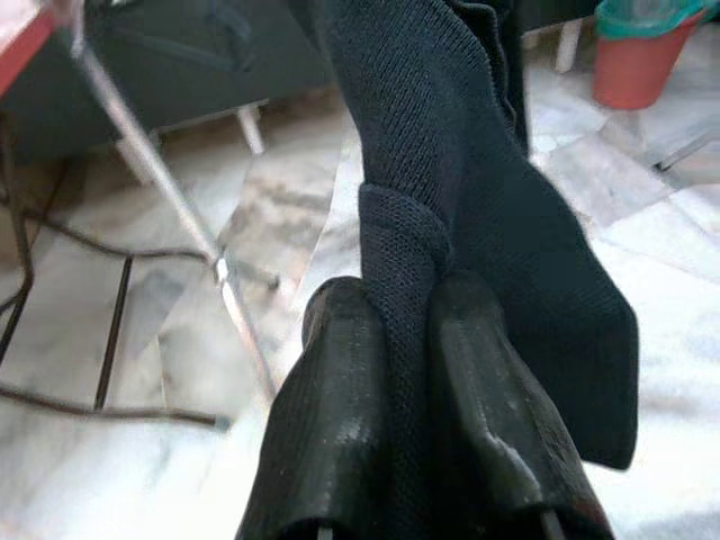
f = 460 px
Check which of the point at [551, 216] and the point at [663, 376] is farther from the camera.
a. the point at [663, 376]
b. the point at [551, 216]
a. the point at [663, 376]

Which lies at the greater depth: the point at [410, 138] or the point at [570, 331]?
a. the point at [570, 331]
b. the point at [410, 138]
a. the point at [570, 331]

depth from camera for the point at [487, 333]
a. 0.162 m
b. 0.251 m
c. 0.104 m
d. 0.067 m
d. 0.067 m

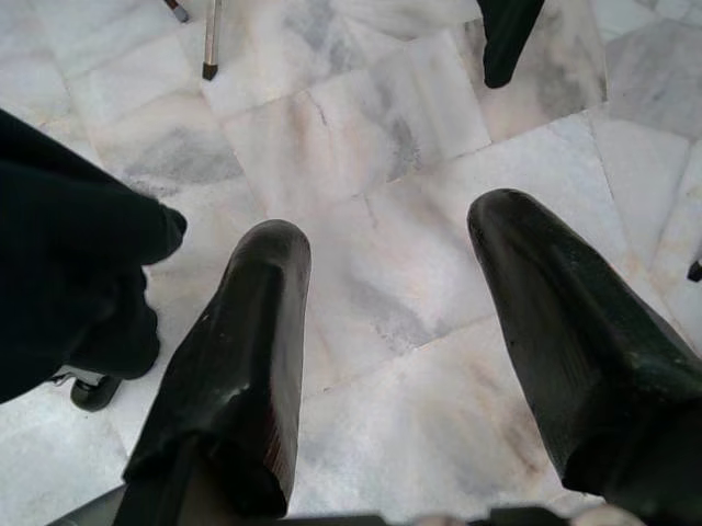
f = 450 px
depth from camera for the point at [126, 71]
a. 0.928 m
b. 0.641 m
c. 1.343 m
a. 0.928 m

